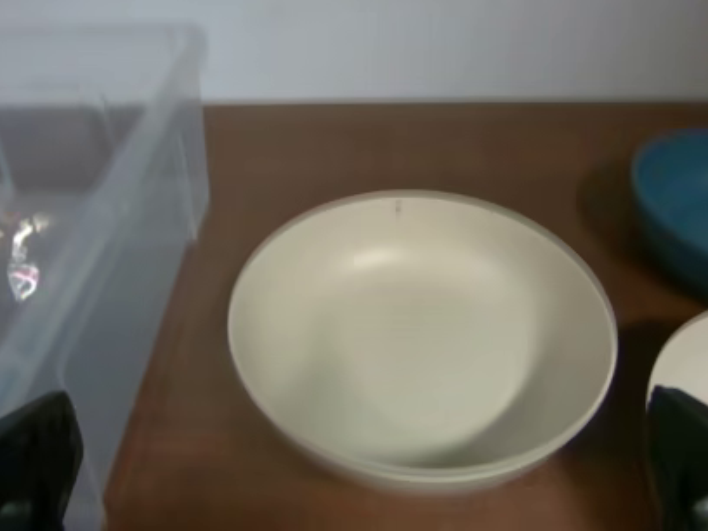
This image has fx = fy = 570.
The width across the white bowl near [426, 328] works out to 19.3 centimeters.
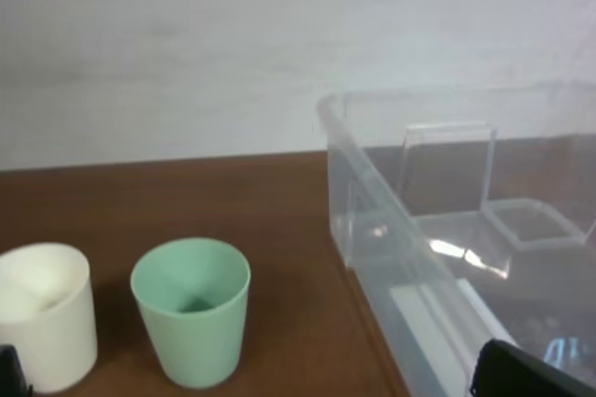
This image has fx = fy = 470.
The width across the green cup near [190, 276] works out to 6.7 centimeters.
